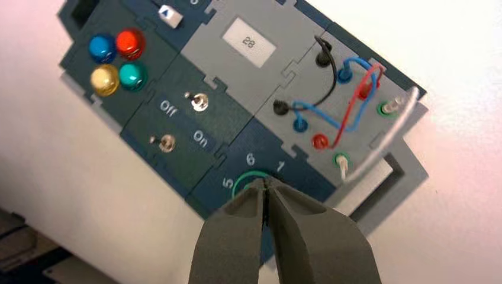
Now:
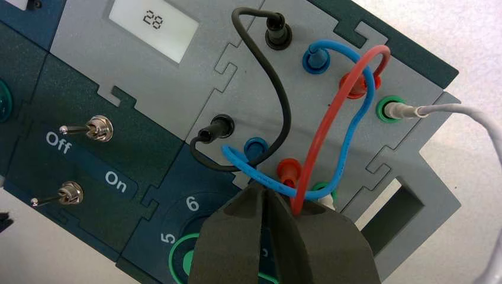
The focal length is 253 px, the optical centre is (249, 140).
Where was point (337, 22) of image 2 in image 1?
[357, 56]
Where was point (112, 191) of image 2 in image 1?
[196, 145]
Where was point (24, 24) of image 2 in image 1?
[169, 36]
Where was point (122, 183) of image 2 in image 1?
[204, 140]
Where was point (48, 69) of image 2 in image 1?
[175, 63]
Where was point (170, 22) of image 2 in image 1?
[259, 45]
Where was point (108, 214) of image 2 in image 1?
[189, 161]
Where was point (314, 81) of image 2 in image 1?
[342, 87]
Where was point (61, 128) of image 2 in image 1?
[186, 94]
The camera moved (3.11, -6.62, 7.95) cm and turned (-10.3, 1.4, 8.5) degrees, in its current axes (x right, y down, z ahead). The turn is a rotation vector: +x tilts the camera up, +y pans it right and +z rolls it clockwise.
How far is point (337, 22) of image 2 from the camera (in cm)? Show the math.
In image 1: (357, 56)
Lens distortion: small
Without the rotation = (357, 56) rotated by (10.3, -1.4, -8.5) degrees = (341, -13)
Disparity in y = -13 − 22 = -35 px
Pixels from centre = -13 − 140 = -153 px
Depth = (focal length × move down − pixels from centre × move ahead) / disparity = (253 × (-6.62) − (-153) × 7.95) / (-35) = (-1674.86 − (-1216.35)) / (-35) = -458.51 / (-35) = 13.1 cm
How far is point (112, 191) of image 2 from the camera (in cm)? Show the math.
In image 1: (196, 145)
Lens distortion: small
Without the rotation = (196, 145) rotated by (10.3, -1.4, -8.5) degrees = (187, 108)
Disparity in y = 108 − 191 = -83 px
Pixels from centre = 108 − 140 = -32 px
Depth = (focal length × move down − pixels from centre × move ahead) / disparity = (253 × (-6.62) − (-32) × 7.95) / (-83) = (-1674.86 − (-254.4)) / (-83) = -1420.46 / (-83) = 17.1 cm
